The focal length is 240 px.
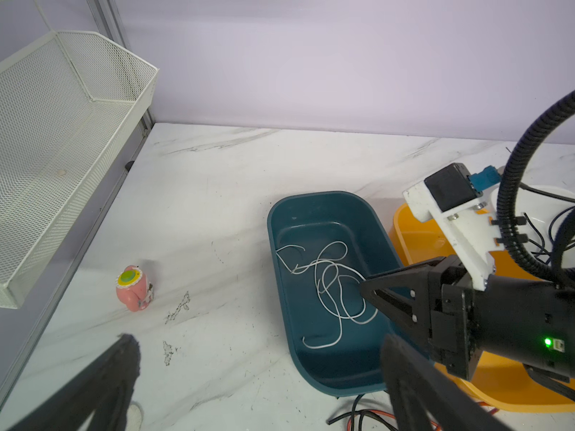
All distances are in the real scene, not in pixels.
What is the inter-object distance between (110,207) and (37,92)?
0.194m

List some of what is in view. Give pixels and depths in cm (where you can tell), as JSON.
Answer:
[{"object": "pink toy", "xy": [133, 288], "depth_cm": 28.8}, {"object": "blue tub", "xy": [273, 239]}]

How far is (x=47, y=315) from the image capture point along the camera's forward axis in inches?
12.22

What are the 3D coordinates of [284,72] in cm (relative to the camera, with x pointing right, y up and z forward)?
(-1.0, 29.0, 52.3)

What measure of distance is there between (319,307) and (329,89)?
0.437 m

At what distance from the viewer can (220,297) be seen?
0.347m

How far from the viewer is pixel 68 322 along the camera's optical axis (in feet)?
0.997

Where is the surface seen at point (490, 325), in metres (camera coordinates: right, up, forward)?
(0.144, -0.073, 0.191)

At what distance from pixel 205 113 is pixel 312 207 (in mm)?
385

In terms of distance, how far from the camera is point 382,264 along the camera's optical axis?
361 mm

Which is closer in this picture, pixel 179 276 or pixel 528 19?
pixel 179 276

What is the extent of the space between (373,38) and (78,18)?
1.729ft

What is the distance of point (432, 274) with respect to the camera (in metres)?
0.209

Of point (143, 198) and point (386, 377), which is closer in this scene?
point (386, 377)

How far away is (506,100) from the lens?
57.7 cm

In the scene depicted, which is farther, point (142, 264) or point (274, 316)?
point (142, 264)

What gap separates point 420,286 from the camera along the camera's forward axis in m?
0.214

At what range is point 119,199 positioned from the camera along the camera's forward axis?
0.429m
